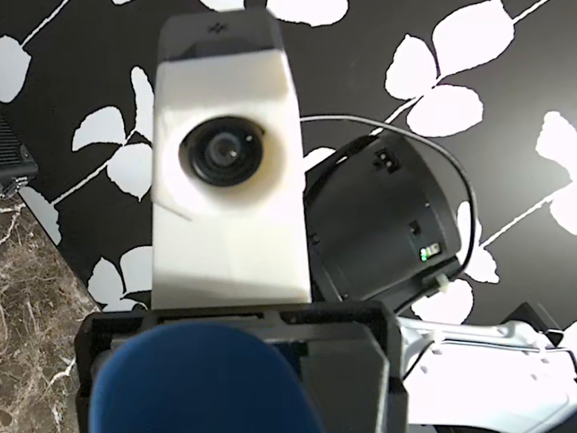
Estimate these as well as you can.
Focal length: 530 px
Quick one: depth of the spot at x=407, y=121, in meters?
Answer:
0.791 m.
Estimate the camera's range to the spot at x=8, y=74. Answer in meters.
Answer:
0.752 m.
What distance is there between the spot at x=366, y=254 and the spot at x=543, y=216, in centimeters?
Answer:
67.1 cm.
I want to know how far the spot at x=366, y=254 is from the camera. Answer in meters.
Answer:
0.218 m.
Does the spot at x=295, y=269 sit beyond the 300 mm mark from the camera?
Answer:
No.
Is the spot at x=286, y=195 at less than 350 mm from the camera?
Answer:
Yes.
